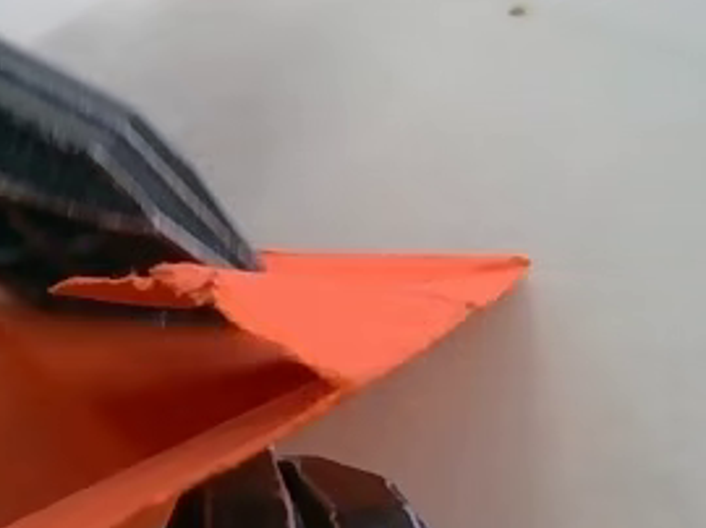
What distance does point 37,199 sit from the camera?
117mm

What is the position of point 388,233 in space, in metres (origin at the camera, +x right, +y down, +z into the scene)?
(0.005, -0.004, 0.163)

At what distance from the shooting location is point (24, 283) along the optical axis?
4.92 inches

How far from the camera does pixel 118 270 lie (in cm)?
12.4

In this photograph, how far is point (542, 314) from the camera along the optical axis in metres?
0.15

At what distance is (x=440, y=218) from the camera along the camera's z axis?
16.6 centimetres

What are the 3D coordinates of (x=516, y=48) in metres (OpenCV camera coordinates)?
(0.030, -0.041, 0.204)

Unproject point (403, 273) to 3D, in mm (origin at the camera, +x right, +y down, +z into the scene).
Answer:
(7, 2, 150)

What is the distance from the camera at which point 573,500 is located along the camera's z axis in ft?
0.41

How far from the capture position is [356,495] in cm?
8.0

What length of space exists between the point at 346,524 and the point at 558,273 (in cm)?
8.7

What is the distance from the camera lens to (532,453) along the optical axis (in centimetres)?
13.1

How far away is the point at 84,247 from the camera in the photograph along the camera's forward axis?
0.12 meters
